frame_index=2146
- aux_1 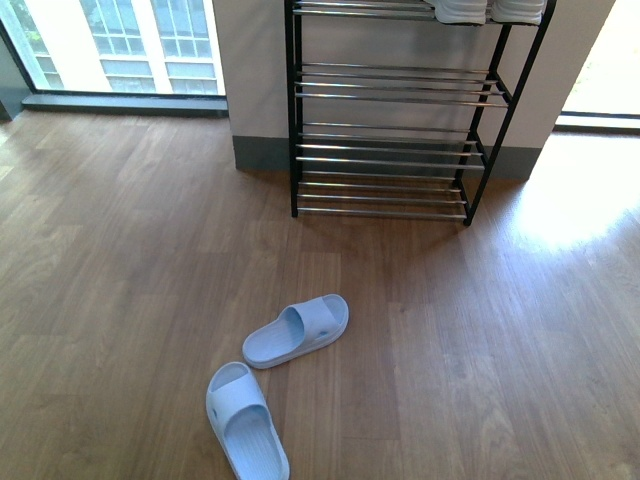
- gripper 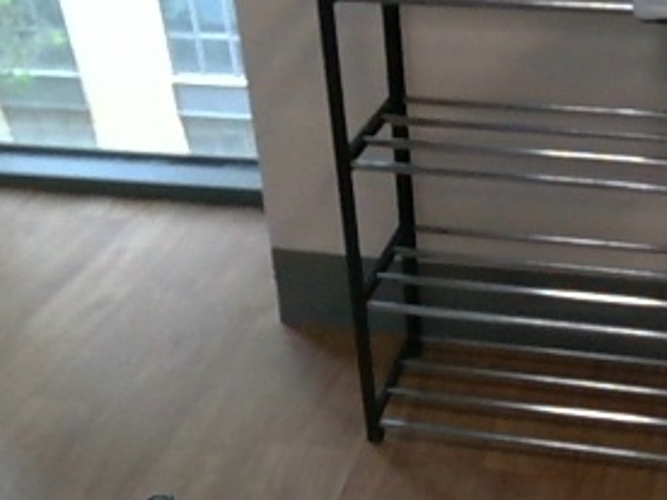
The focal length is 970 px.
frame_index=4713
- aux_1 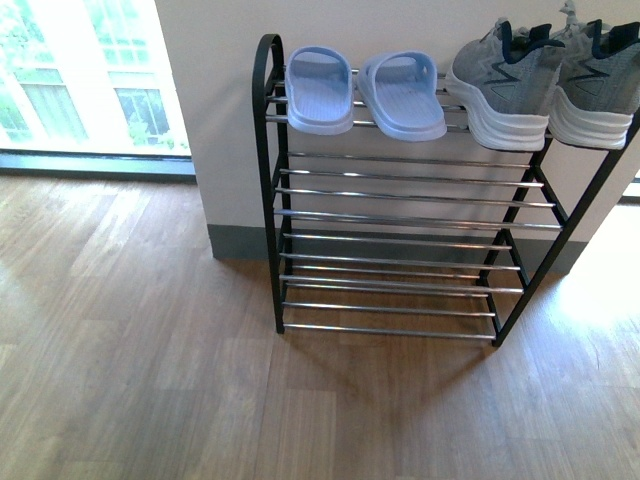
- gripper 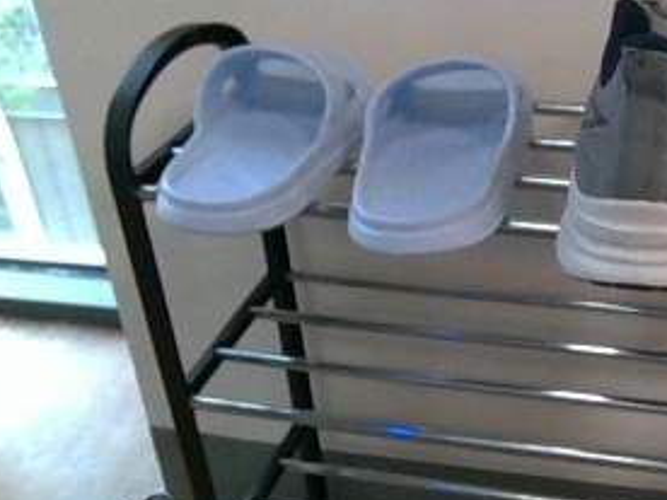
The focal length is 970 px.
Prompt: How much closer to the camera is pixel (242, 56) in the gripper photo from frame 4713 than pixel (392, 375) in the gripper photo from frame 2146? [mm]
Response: 538 millimeters.

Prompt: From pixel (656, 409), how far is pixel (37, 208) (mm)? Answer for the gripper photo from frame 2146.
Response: 1076 millimeters.

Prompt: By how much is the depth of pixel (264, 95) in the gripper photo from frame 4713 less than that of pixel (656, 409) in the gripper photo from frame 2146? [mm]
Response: 451 millimeters.

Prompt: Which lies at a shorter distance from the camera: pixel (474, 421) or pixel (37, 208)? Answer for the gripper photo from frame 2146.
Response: Pixel (474, 421).

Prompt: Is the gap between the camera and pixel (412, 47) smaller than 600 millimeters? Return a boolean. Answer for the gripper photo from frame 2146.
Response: False

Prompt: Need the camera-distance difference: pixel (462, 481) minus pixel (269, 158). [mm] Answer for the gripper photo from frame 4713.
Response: 287 millimeters.

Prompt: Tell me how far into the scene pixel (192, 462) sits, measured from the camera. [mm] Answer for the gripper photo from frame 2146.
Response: 1067 millimeters.

